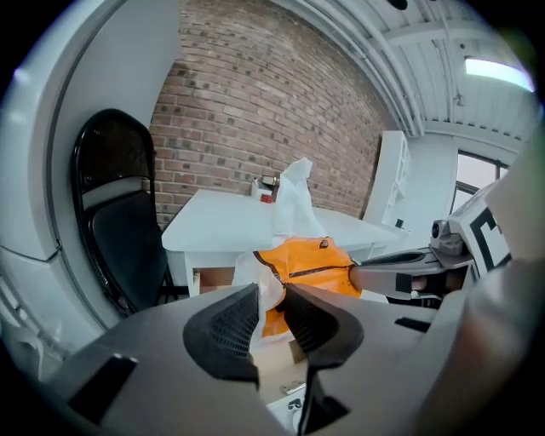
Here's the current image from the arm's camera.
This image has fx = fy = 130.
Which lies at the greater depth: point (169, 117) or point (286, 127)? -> Point (286, 127)
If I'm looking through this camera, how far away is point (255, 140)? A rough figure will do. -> 697mm
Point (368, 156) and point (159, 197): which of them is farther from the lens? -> Point (368, 156)
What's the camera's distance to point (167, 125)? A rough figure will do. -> 465mm
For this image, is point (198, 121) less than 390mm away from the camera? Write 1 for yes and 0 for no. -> 0
